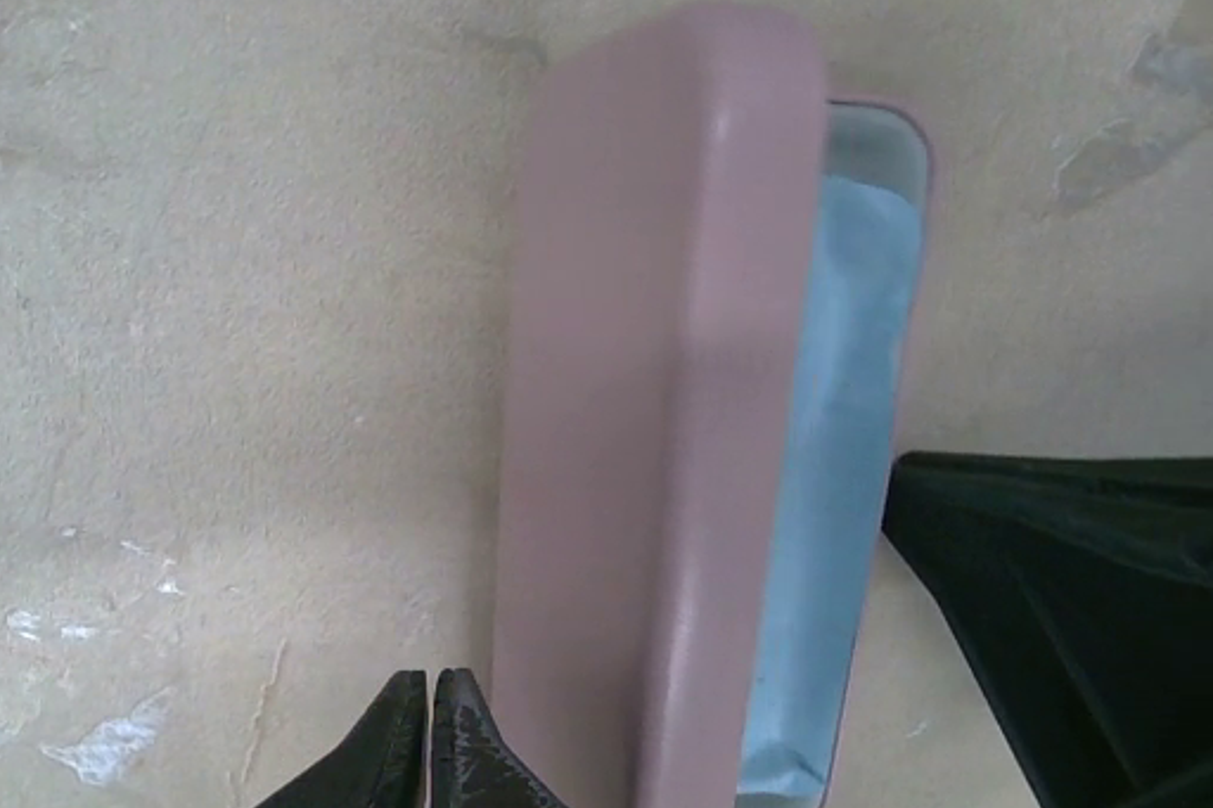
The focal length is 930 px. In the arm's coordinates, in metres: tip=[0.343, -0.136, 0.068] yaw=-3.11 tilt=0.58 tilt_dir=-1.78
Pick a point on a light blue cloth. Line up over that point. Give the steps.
Light blue cloth: pixel (811, 496)
Where the gripper would land: (406, 586)
Gap right in the image ≈ 0.068 m
Gap up in the image ≈ 0.028 m
Image right, in the arm's axes = (cos(yaw), sin(yaw)) = (cos(-3.11), sin(-3.11)) = (-1.000, -0.032)
Image up, in the arm's axes = (-sin(yaw), cos(yaw)) = (0.032, -1.000)
Move = gap right × image right + gap up × image up = 0.068 × (-1.000, -0.032) + 0.028 × (0.032, -1.000) = (-0.067, -0.030) m
Goal = tip + move = (0.343, -0.136) + (-0.067, -0.030) = (0.276, -0.166) m
Length of the move = √((-0.067)² + (-0.030)²) = 0.073 m
Already lined up (within 0.02 m)? 0.073 ≥ 0.02, so no
